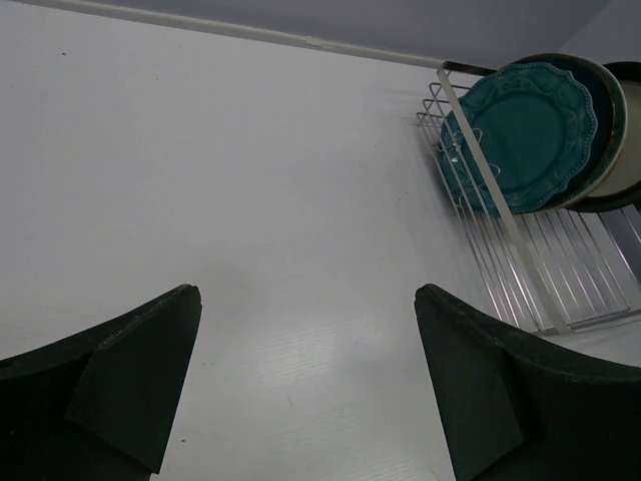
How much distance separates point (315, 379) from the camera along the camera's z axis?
395 millimetres

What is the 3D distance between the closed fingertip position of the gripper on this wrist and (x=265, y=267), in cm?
28.5

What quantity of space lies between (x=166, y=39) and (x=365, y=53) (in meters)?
0.332

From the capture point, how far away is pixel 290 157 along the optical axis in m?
0.509

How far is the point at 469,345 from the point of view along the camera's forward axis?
0.098m

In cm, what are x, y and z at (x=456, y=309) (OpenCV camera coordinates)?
(3.8, 1.8, 11.1)

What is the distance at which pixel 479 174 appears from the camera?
539 millimetres

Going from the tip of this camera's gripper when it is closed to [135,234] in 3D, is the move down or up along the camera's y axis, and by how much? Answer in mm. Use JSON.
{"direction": "up", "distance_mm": 28}

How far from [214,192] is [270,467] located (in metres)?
0.286

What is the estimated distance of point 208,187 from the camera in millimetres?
444

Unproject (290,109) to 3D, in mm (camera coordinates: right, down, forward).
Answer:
(-46, -192, 549)

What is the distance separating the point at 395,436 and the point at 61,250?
0.371 meters

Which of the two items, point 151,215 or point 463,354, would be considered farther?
point 151,215

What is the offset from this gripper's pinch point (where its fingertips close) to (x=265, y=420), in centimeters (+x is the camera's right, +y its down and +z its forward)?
(-4.7, 14.4, 21.1)

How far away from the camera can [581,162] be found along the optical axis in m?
0.453

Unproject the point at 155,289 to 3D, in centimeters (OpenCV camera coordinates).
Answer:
(-16.1, 4.1, 37.4)

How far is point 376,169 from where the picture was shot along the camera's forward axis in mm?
560

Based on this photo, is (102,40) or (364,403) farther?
(102,40)

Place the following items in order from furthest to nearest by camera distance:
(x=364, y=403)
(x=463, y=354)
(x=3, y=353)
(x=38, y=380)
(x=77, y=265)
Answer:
(x=364, y=403)
(x=77, y=265)
(x=3, y=353)
(x=463, y=354)
(x=38, y=380)

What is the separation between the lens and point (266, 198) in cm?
46.8

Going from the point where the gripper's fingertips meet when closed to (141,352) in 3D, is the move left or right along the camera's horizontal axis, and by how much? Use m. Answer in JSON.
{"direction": "left", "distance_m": 0.042}

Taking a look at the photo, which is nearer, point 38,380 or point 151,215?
point 38,380

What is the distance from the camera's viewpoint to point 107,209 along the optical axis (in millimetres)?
390

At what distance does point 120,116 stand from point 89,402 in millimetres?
442

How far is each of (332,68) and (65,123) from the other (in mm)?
390

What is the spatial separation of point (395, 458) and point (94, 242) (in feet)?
1.190

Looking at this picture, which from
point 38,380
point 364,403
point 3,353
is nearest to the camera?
point 38,380
